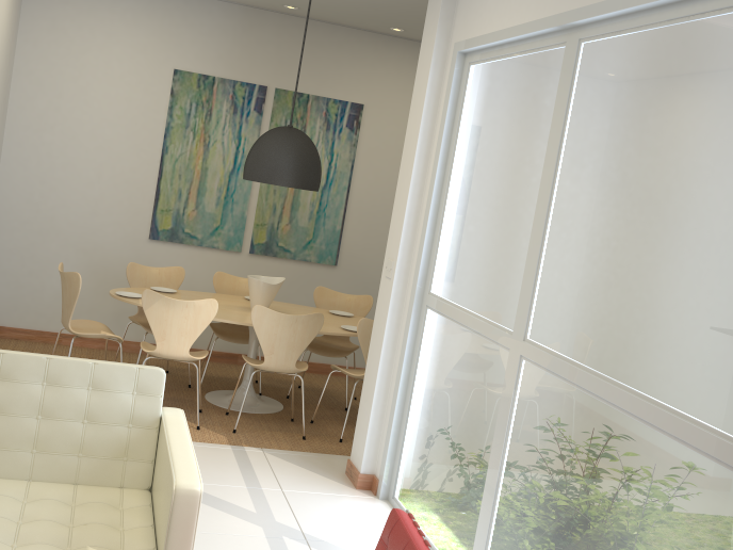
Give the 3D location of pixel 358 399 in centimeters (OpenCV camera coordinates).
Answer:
(-7, 106, 812)

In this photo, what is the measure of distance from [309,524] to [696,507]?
2527mm

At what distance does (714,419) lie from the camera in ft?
9.60

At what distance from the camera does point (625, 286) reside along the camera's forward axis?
3.49m

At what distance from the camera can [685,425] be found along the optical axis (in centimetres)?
304

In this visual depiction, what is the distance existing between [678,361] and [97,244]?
6.08 metres

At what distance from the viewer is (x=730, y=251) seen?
2.96 metres

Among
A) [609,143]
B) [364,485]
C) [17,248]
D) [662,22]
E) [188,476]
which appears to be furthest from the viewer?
[17,248]

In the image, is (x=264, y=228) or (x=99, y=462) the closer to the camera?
(x=99, y=462)

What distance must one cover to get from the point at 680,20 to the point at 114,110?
18.8 feet

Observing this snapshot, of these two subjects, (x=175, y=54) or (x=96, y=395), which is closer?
(x=96, y=395)

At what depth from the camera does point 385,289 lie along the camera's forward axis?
5760 millimetres

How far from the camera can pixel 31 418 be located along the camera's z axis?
12.3ft

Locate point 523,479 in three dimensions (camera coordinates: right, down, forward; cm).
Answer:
(67, 87, 406)

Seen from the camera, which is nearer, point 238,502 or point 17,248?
point 238,502

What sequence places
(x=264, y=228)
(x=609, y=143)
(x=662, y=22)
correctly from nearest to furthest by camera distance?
1. (x=662, y=22)
2. (x=609, y=143)
3. (x=264, y=228)

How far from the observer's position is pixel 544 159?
13.9ft

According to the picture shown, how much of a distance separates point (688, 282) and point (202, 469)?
133 inches

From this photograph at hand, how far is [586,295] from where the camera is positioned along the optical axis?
3755 millimetres

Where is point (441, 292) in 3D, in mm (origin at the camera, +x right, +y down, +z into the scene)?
(417, 97, 5280)

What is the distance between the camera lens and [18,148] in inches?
310

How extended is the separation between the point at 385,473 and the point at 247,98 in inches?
158

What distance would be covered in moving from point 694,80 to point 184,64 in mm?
5711
